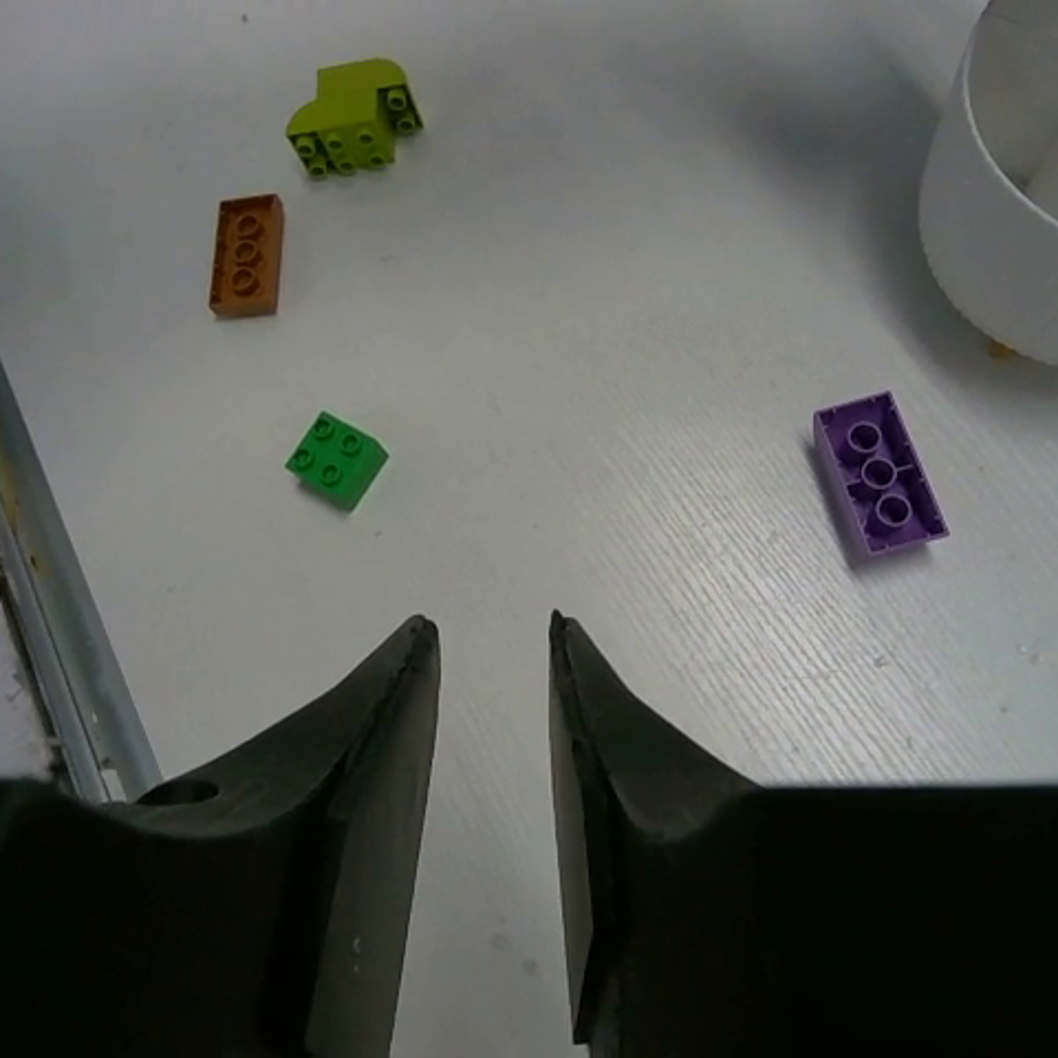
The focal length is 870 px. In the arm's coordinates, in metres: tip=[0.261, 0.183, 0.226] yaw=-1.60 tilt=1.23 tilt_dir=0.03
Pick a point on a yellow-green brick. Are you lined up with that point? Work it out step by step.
Yellow-green brick: at (351, 120)
Going straight down, the gripper lands at: (592, 756)
Gap right in the picture: about -0.111 m
Gap up in the picture: about 0.302 m
Picture right, in the arm's axes = (cos(yaw), sin(yaw)) = (cos(-1.60), sin(-1.60)) = (-0.029, -1.000)
Picture up, in the arm's axes = (-sin(yaw), cos(yaw)) = (1.000, -0.029)
Move = gap right * picture right + gap up * picture up = -0.111 * (-0.029, -1.000) + 0.302 * (1.000, -0.029) = (0.305, 0.102) m
Goal = tip + move = (0.261, 0.183) + (0.305, 0.102) = (0.566, 0.285) m
Length of the move = sqrt(0.305^2 + 0.102^2) = 0.322 m
Lined up (within 0.02 m)? 0.322 >= 0.02, so no
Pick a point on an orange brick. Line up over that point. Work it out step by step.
Orange brick: at (250, 254)
Going straight down, the gripper lands at: (592, 756)
Gap right in the picture: about -0.171 m
Gap up in the picture: about 0.250 m
Picture right, in the arm's axes = (cos(yaw), sin(yaw)) = (cos(-1.60), sin(-1.60)) = (-0.029, -1.000)
Picture up, in the arm's axes = (-sin(yaw), cos(yaw)) = (1.000, -0.029)
Move = gap right * picture right + gap up * picture up = -0.171 * (-0.029, -1.000) + 0.250 * (1.000, -0.029) = (0.255, 0.164) m
Goal = tip + move = (0.261, 0.183) + (0.255, 0.164) = (0.516, 0.347) m
Length of the move = sqrt(0.255^2 + 0.164^2) = 0.303 m
Lined up before moving (within 0.02 m)? 0.303 >= 0.02, so no
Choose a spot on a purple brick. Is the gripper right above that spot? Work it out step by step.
Purple brick: at (878, 472)
Going straight down, the gripper lands at: (592, 756)
Gap right in the picture: about 0.118 m
Gap up in the picture: about 0.108 m
Picture right, in the arm's axes = (cos(yaw), sin(yaw)) = (cos(-1.60), sin(-1.60)) = (-0.029, -1.000)
Picture up, in the arm's axes = (-sin(yaw), cos(yaw)) = (1.000, -0.029)
Move = gap right * picture right + gap up * picture up = 0.118 * (-0.029, -1.000) + 0.108 * (1.000, -0.029) = (0.105, -0.121) m
Goal = tip + move = (0.261, 0.183) + (0.105, -0.121) = (0.366, 0.062) m
Length of the move = sqrt(0.105^2 + (-0.121)^2) = 0.160 m
Lined up (within 0.02 m)? 0.160 >= 0.02, so no
